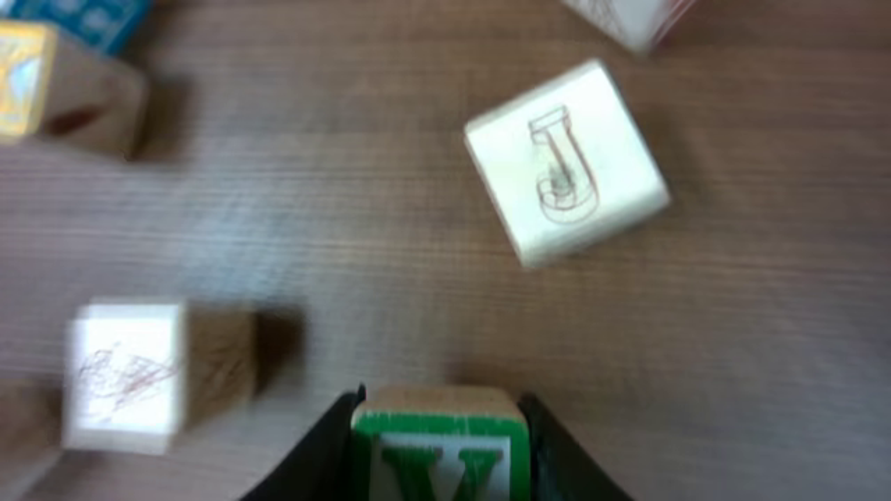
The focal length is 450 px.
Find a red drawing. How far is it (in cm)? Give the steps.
Location: (567, 185)
Opposite edges: (542, 115), (577, 220)
Apparent size = sqrt((577 - 542)^2 + (220 - 115)^2) = 111 px
Actual size ≈ 2.3 cm
Distance = focal length * actual size / apparent size = 450 * 2.3 / 111 = 9.3 cm
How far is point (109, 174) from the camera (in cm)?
15.0
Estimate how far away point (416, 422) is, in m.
0.077
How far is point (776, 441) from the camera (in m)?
0.108
